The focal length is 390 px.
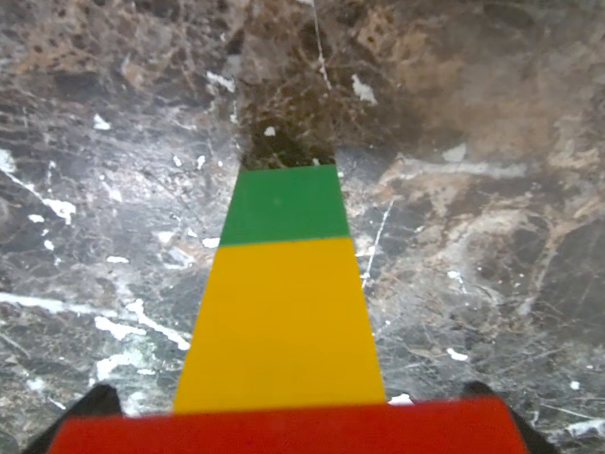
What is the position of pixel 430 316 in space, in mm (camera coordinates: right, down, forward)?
(50, 32, 157)

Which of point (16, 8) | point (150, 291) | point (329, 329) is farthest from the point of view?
point (150, 291)

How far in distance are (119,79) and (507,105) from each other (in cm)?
11.4

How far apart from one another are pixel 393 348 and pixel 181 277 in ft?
0.295

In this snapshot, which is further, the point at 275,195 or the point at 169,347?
the point at 169,347

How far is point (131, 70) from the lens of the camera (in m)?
0.106

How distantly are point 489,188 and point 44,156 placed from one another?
144 millimetres

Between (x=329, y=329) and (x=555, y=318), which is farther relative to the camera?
(x=555, y=318)

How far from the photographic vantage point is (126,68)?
0.105m

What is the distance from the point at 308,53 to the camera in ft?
0.343

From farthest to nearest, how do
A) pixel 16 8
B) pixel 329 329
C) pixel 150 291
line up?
1. pixel 150 291
2. pixel 16 8
3. pixel 329 329

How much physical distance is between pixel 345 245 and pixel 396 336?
84 mm

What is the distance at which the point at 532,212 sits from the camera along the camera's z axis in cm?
13.3

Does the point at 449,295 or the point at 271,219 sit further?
the point at 449,295

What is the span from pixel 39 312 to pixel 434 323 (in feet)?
0.512

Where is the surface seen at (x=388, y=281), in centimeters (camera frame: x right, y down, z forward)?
(3.2, 1.8, 14.8)

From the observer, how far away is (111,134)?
0.379ft

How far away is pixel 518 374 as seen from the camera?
0.575ft

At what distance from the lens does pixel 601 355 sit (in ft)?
0.559

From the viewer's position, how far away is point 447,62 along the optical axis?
107mm

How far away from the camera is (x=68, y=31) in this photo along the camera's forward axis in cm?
10.0

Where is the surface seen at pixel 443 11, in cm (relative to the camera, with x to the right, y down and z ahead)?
(3.8, -5.4, 10.0)
